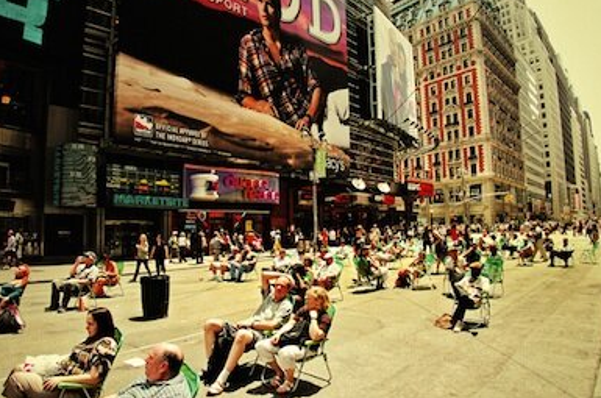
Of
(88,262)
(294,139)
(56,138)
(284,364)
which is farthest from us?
(294,139)

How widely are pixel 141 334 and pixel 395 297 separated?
7226 mm

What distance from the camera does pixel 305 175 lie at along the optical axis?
135ft

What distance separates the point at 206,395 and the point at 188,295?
9367 millimetres

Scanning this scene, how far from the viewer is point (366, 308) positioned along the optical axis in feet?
37.5

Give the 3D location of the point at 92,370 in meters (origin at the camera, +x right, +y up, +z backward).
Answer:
(-1.95, -1.61, -4.18)

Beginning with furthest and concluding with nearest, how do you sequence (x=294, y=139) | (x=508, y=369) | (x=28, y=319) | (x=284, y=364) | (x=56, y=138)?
(x=294, y=139)
(x=56, y=138)
(x=28, y=319)
(x=508, y=369)
(x=284, y=364)

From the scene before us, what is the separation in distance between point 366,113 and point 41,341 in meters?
55.1

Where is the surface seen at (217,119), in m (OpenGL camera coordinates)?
(-6.29, 5.94, -33.91)

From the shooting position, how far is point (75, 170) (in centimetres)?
2845

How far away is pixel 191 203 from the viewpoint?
111 feet

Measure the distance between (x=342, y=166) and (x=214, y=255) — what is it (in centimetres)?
2342

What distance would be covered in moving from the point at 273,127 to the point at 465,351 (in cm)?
3301

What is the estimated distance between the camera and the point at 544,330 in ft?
29.0

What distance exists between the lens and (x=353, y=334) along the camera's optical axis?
28.3ft

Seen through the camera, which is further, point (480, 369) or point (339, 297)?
point (339, 297)

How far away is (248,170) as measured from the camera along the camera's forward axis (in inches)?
1474

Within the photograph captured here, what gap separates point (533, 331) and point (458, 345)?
197cm

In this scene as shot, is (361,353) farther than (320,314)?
Yes

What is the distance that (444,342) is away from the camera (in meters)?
7.94

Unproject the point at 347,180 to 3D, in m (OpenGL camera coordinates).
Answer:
(4.61, 1.89, -46.71)

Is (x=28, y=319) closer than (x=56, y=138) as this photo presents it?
Yes

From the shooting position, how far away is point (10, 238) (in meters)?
24.3
